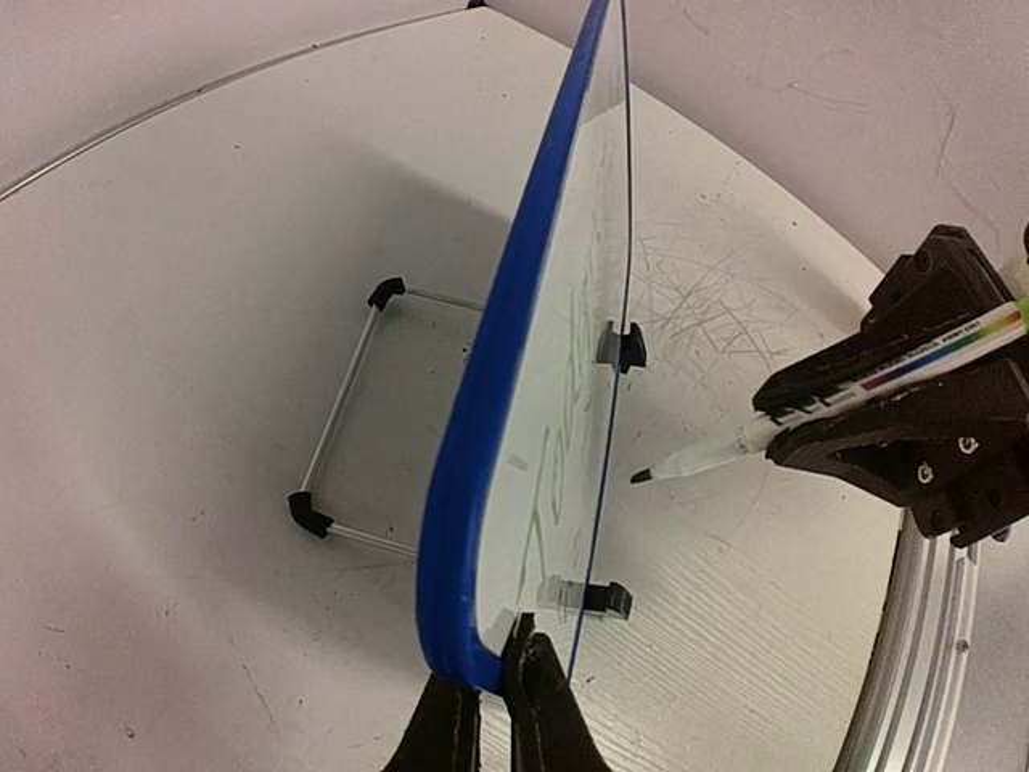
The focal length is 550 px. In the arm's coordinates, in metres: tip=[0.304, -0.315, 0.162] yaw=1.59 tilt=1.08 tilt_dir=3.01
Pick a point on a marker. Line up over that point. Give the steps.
Marker: pixel (959, 344)
Where the gripper would land: (409, 686)
Gap right in the picture ≈ 0.116 m
Gap up in the picture ≈ 0.061 m
Picture right, in the arm's axes = (cos(yaw), sin(yaw)) = (cos(1.59), sin(1.59)) = (-0.019, 1.000)
Picture up, in the arm's axes = (-sin(yaw), cos(yaw)) = (-1.000, -0.019)
Move = gap right × picture right + gap up × picture up = 0.116 × (-0.019, 1.000) + 0.061 × (-1.000, -0.019) = (-0.063, 0.115) m
Goal = tip + move = (0.304, -0.315) + (-0.063, 0.115) = (0.241, -0.200) m
Length of the move = √((-0.063)² + 0.115²) = 0.131 m
Lined up before moving (within 0.02 m)? 0.131 ≥ 0.02, so no
